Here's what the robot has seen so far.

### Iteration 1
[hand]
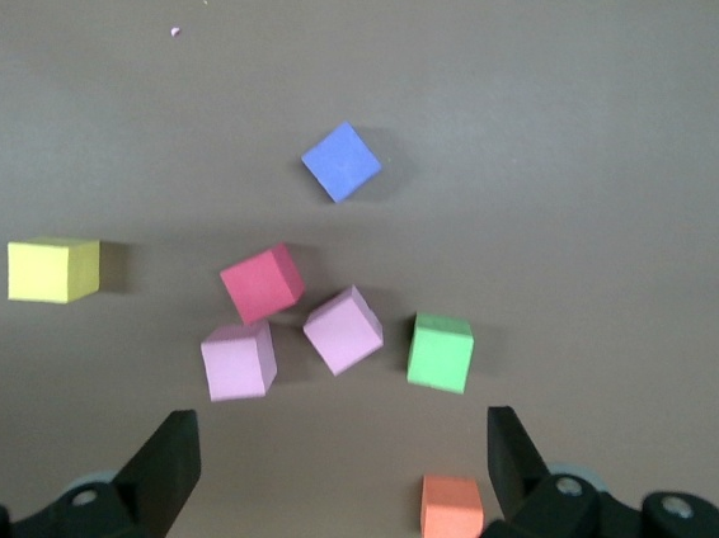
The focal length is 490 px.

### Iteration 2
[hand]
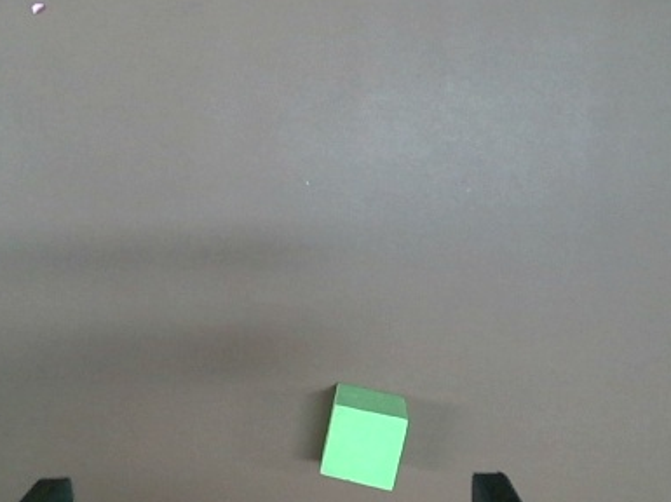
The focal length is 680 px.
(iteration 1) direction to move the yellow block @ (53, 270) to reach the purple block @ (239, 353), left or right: right
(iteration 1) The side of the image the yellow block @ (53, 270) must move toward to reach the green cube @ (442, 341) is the right.
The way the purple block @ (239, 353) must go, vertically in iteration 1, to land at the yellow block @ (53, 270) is up.
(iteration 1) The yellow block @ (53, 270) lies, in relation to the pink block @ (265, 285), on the left side of it in the image.
